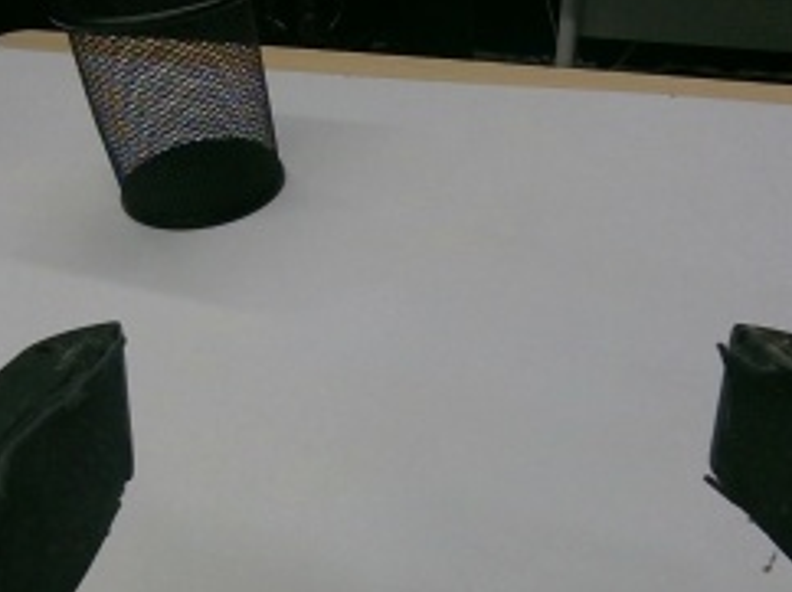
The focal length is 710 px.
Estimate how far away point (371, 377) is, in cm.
24.7
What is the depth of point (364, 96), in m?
0.436
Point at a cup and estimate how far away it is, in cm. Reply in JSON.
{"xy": [155, 17], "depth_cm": 27.1}
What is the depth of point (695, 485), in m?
0.203
